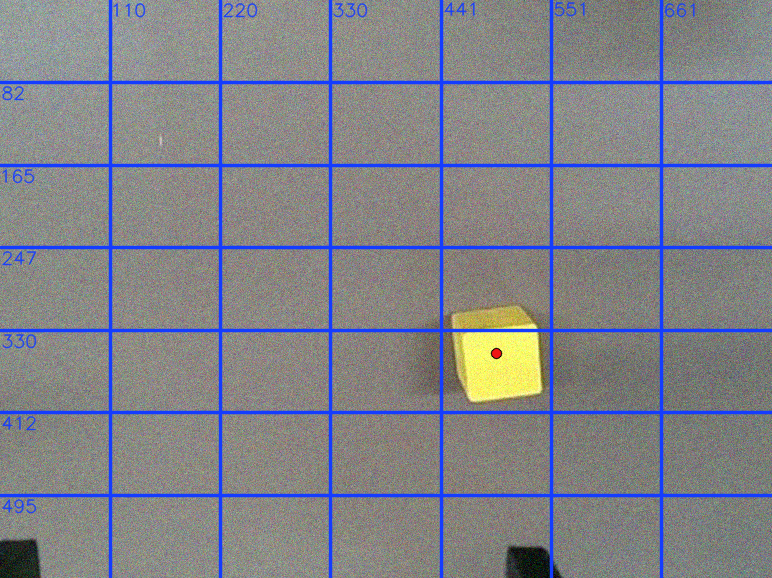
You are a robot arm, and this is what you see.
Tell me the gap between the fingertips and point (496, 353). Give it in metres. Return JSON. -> {"value_m": 0.372}
